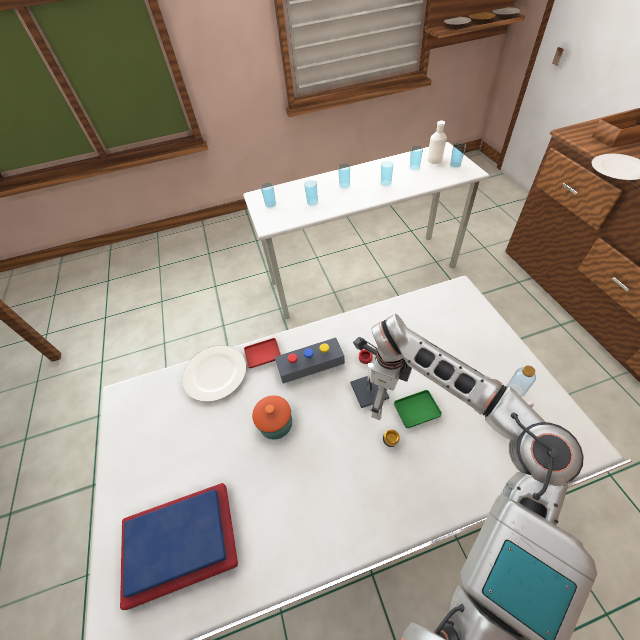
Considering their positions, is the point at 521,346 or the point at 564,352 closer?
the point at 521,346

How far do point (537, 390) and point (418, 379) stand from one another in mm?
389

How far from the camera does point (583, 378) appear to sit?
2.02m

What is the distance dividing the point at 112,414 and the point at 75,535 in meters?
0.91

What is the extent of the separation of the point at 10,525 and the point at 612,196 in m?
3.36

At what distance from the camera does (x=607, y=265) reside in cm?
191.5

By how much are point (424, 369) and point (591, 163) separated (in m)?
1.88

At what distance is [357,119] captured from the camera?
3.05m

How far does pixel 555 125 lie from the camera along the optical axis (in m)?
2.69

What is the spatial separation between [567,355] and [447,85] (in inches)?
95.47

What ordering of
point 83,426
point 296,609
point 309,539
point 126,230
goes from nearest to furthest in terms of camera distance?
point 309,539 → point 296,609 → point 83,426 → point 126,230

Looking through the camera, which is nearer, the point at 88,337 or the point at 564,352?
the point at 564,352

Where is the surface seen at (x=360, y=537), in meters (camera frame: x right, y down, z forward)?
(0.111, 0.596, 0.997)

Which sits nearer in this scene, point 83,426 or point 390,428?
point 390,428

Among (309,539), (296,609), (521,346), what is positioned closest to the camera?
(309,539)

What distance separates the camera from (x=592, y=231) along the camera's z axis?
1969mm

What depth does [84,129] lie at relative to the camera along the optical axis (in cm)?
250.7

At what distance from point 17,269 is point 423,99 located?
12.176 feet

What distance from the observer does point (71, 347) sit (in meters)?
2.46

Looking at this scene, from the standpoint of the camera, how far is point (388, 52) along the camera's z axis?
2.75 metres

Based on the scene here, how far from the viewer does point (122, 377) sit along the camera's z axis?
227.2cm

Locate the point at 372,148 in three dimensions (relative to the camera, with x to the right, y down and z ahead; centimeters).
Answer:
(47.5, -155.1, 328.9)

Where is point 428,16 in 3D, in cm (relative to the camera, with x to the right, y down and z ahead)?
(74.5, -208.4, 249.8)
